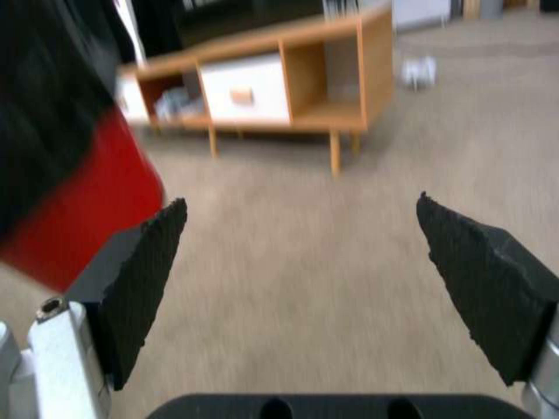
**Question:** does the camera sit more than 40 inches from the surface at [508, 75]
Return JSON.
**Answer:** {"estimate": true}

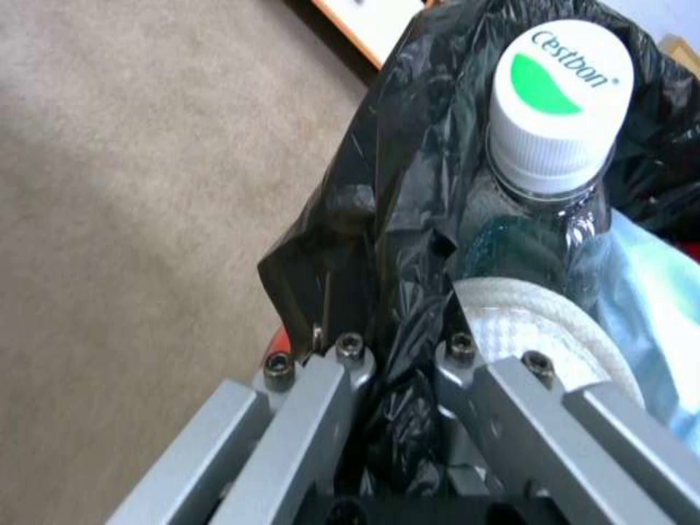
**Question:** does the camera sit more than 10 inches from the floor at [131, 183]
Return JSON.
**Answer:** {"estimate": true}

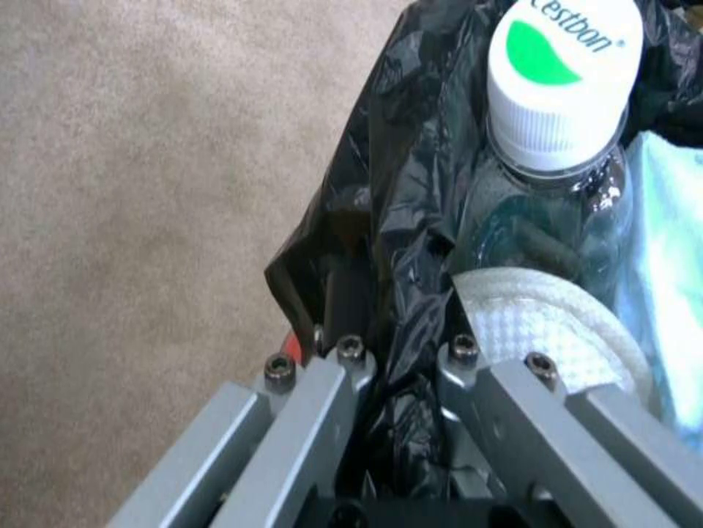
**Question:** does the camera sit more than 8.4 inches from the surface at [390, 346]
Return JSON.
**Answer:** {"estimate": false}

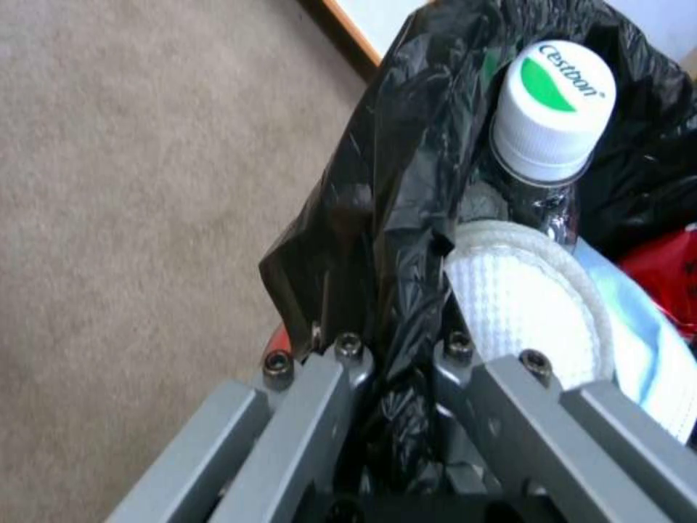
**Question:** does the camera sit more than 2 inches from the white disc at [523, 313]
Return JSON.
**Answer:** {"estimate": true}

